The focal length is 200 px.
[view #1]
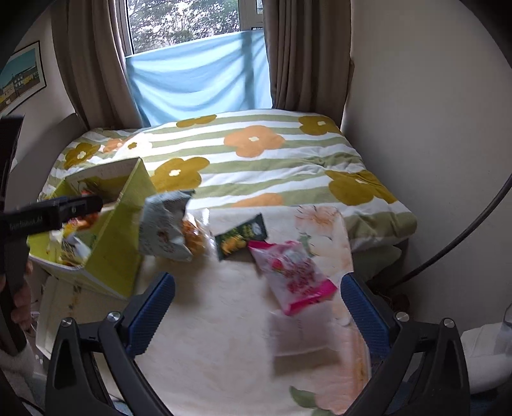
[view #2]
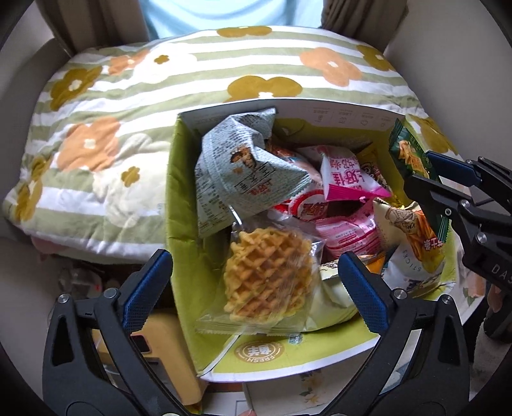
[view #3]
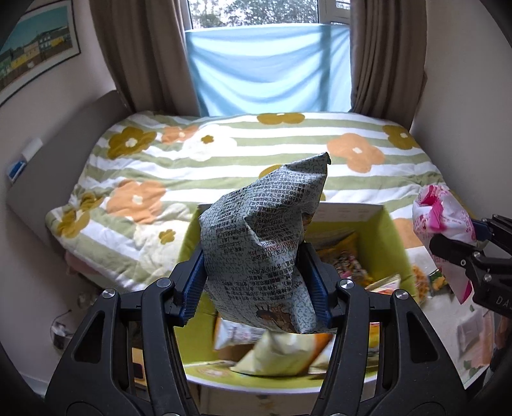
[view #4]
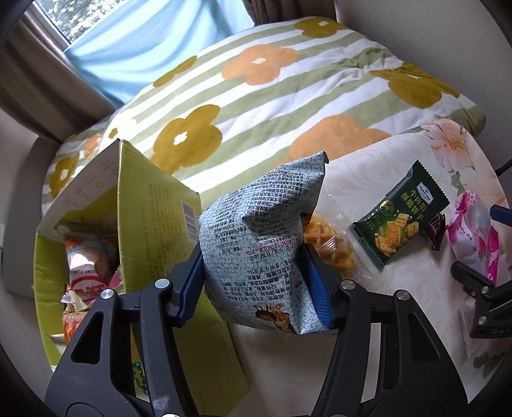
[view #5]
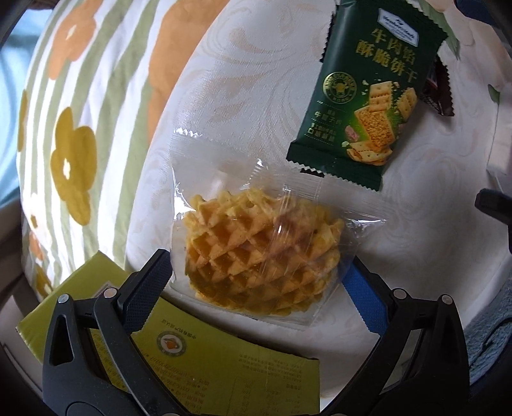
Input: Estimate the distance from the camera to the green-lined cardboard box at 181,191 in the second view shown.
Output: About 17.6 centimetres
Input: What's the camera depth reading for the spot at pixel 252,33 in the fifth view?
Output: About 8.2 centimetres
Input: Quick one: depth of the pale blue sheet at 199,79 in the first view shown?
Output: About 110.5 centimetres
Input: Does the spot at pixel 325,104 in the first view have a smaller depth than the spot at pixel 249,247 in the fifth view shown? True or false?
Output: False
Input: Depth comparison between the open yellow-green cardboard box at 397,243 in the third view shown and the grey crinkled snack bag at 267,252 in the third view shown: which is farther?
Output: The open yellow-green cardboard box
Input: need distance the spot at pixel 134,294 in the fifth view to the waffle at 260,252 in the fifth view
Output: About 6.0 centimetres
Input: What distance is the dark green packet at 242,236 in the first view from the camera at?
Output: About 31.7 centimetres
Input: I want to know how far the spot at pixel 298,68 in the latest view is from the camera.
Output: About 8.4 centimetres
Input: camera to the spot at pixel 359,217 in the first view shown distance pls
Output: About 50.7 centimetres
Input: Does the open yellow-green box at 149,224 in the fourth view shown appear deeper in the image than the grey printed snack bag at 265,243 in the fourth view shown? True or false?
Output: True
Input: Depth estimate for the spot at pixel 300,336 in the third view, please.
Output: About 18.2 centimetres
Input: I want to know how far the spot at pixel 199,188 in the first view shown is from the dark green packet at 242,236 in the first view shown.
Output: About 44.3 centimetres
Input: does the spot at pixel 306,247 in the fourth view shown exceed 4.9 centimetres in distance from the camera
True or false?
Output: True
